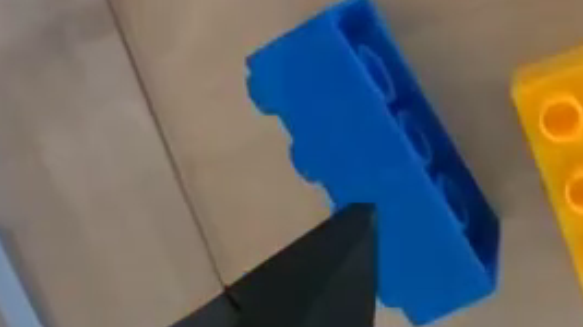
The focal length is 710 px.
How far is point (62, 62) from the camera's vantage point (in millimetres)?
186

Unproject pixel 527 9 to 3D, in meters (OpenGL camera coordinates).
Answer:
(0.055, 0.036, -0.158)

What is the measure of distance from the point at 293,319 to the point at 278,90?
0.263 feet

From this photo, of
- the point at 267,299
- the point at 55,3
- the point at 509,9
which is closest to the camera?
the point at 267,299

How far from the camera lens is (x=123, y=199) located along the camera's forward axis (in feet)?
0.641

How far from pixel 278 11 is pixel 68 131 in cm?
6.2

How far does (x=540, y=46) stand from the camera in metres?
0.160

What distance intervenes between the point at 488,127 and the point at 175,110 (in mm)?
78

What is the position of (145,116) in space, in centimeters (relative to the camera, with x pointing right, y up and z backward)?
(-3.5, 1.2, -18.7)

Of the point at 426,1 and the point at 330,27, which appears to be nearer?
the point at 330,27

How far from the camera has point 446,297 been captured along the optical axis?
150 millimetres

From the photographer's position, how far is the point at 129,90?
7.29 inches

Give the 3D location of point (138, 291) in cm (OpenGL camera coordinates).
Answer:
(-3.9, -3.4, -20.4)

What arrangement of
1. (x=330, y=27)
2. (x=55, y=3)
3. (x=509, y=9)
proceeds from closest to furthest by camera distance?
(x=330, y=27)
(x=509, y=9)
(x=55, y=3)

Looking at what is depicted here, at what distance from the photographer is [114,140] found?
19.0cm

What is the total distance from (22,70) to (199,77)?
44 millimetres

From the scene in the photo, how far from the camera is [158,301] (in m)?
0.204

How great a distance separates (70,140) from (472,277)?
10.7cm

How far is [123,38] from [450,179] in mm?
87

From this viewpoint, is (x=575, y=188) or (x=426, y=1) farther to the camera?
(x=426, y=1)

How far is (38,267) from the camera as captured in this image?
0.207 m

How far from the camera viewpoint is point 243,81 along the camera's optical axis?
0.178m

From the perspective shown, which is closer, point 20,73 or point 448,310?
point 448,310
